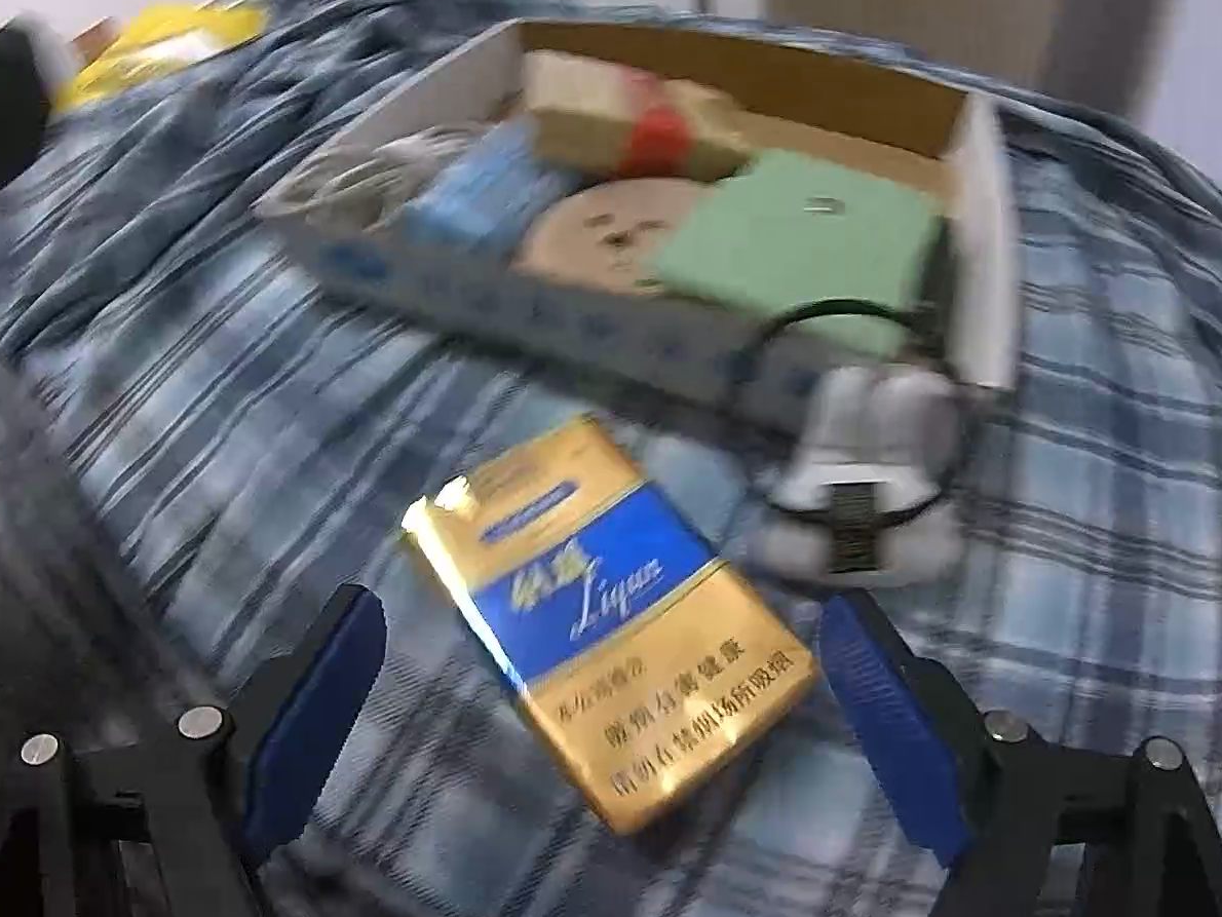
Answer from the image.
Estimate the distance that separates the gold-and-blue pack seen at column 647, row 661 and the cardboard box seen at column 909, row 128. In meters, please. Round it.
0.26 m
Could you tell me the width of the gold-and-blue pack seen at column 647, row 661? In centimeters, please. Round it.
5 cm
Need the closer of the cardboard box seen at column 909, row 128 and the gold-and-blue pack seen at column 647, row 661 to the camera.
The gold-and-blue pack
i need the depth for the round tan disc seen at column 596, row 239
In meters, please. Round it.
0.20 m
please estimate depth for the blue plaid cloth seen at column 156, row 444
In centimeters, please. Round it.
19 cm
